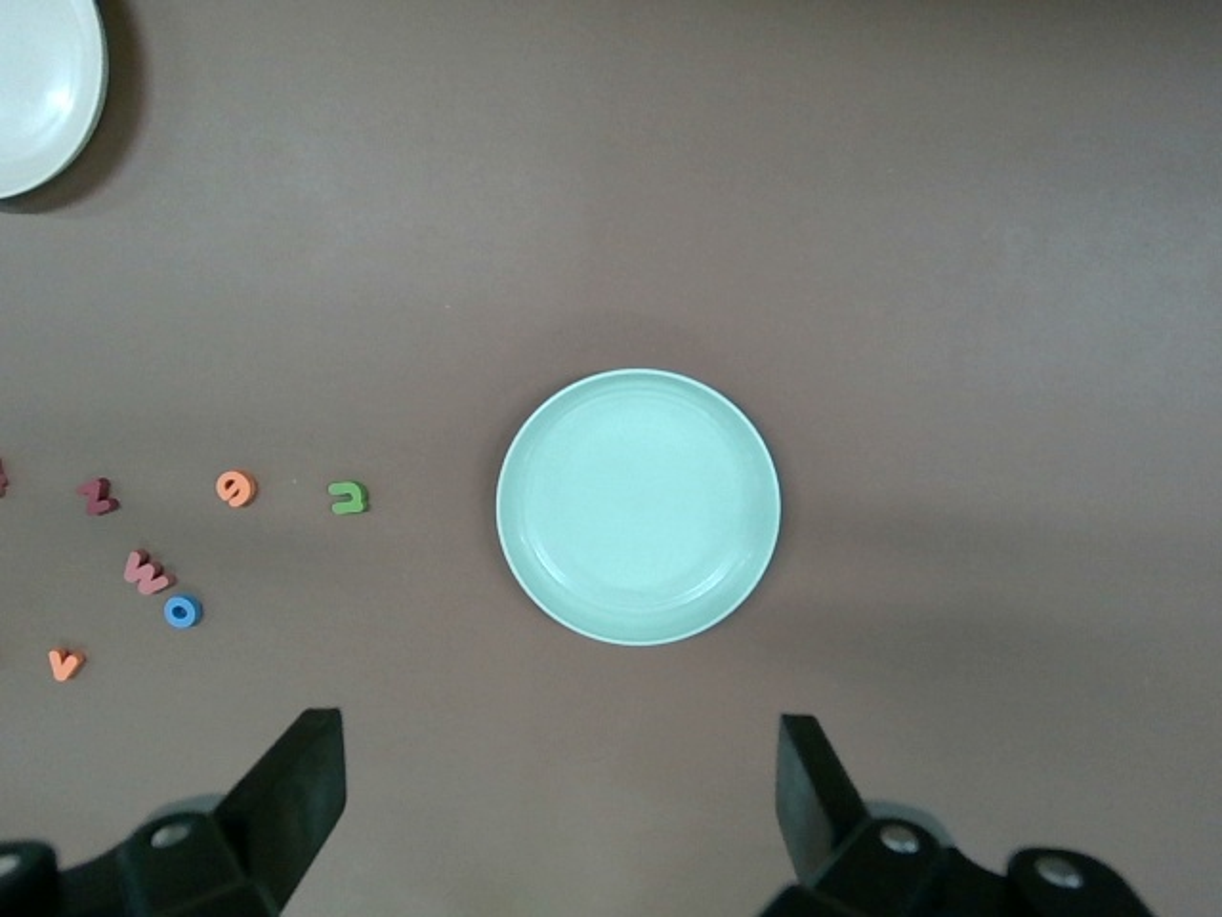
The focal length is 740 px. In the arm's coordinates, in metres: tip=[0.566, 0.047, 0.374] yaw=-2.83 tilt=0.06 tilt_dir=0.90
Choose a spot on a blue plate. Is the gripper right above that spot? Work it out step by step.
Blue plate: at (638, 491)
Going straight down, the gripper lands at: (622, 467)
Error right in the image ≈ 0.011 m
Error up in the image ≈ -0.018 m
Image right, in the arm's axes = (cos(yaw), sin(yaw)) = (cos(-2.83), sin(-2.83)) = (-0.952, -0.307)
Image up, in the arm's axes = (-sin(yaw), cos(yaw)) = (0.307, -0.952)
Move = error right * image right + error up * image up = 0.011 * (-0.952, -0.307) + (-0.018) * (0.307, -0.952) = (-0.016, 0.014) m
Goal = tip + move = (0.566, 0.047) + (-0.016, 0.014) = (0.550, 0.061) m
Distance to move = sqrt((-0.016)^2 + 0.014^2) = 0.021 m
Lined up (within 0.02 m)? 0.021 >= 0.02, so no
